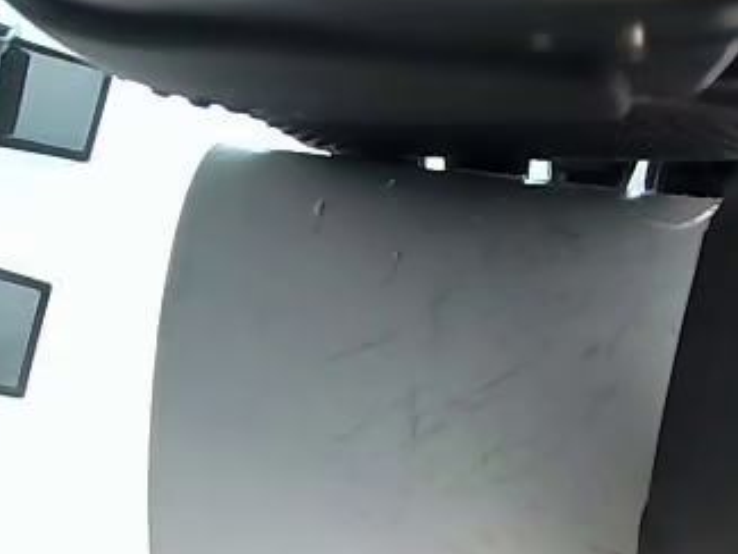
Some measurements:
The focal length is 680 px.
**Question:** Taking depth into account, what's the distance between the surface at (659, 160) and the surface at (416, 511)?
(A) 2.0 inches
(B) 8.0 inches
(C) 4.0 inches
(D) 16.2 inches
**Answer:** A

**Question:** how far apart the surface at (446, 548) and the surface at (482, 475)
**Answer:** 0.3 inches.

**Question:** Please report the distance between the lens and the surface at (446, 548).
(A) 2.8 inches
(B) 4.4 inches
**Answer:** A

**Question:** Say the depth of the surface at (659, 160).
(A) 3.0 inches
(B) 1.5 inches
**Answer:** A

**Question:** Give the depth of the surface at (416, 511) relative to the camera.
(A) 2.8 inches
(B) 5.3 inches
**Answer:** A

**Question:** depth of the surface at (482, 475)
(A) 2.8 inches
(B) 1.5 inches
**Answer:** A

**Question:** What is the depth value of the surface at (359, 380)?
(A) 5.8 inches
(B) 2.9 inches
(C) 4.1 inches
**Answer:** B

